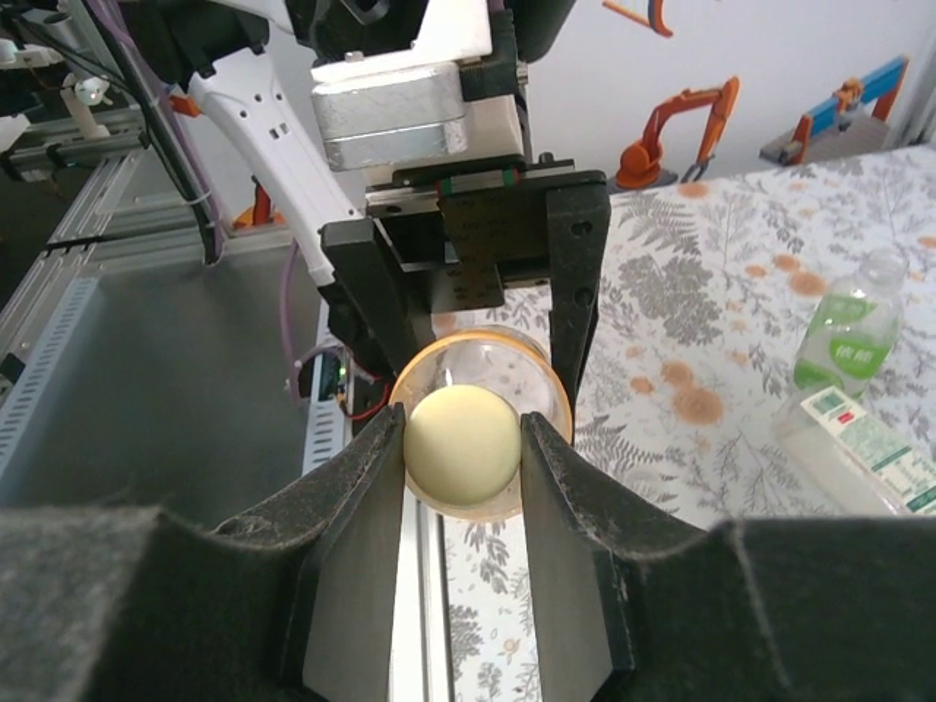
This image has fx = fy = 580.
What would the squat green-tinted bottle measure tip to tip, in m?
Answer: 0.120 metres or so.
Which one is farther, camera-wise: the pale cap or the squat green-tinted bottle?
Answer: The squat green-tinted bottle, by depth.
What is the Euclidean distance between the pale cap at (464, 439) and the squat green-tinted bottle at (846, 329), in m?
Answer: Approximately 0.450 metres.
